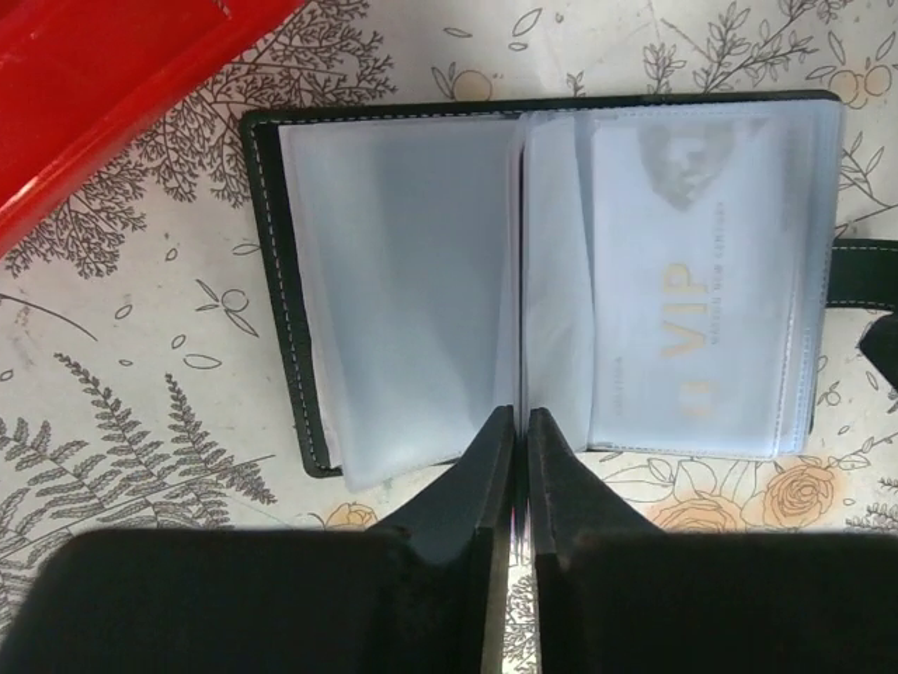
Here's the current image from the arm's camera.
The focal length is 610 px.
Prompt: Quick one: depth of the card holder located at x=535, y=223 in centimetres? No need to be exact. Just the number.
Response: 16

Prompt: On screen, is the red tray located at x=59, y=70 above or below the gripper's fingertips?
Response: Above.

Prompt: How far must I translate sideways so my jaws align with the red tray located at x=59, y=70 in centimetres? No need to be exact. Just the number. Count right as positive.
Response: -8

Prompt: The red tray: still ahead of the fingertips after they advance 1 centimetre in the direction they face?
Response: Yes.

